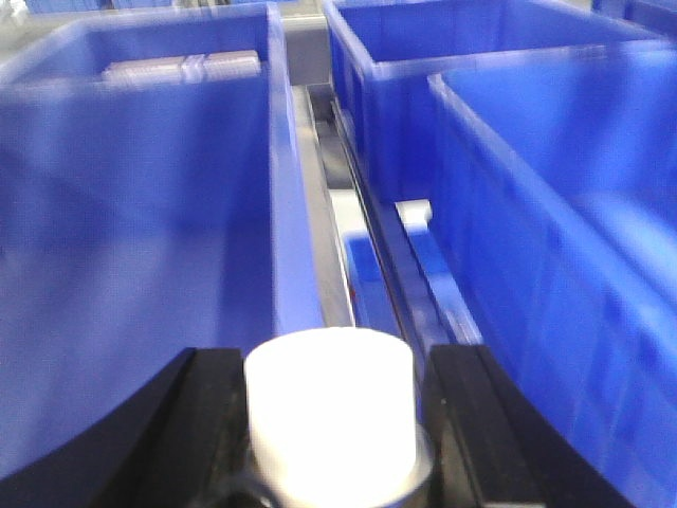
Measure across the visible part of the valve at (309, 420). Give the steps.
Real size ≈ 3.0 cm
Edges: (249, 425), (415, 412)
Size in pixels = √((415 - 249)² + (425 - 412)²) = 167 px
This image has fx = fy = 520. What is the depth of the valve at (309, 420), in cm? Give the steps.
Depth = focal length · real size / size in pixels = 520 · 3.0 / 167 = 9.3 cm
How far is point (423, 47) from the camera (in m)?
0.916
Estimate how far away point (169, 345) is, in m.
0.442
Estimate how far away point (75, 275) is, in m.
0.534
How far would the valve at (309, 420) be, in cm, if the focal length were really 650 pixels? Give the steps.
Depth = focal length · real size / size in pixels = 650 · 3.0 / 167 = 11.7 cm
